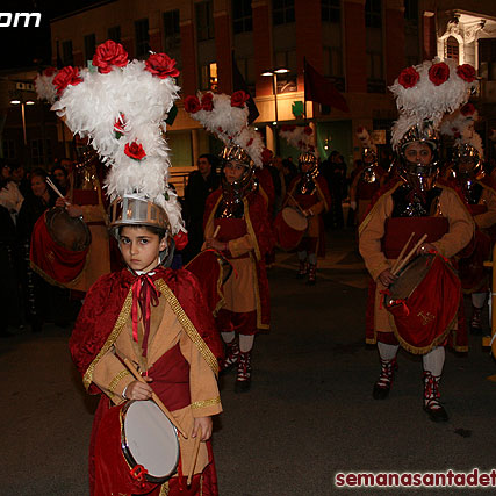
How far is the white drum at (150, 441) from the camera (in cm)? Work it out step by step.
Opposite edges: (150, 399), (150, 483)
True span ~ 34.3 cm
Span in the image = 483 - 399 = 84 px
Focal length ~ 620 px
Distance = focal length * true span / span in the image = 620 * 34.3 / 84 = 253.2 cm
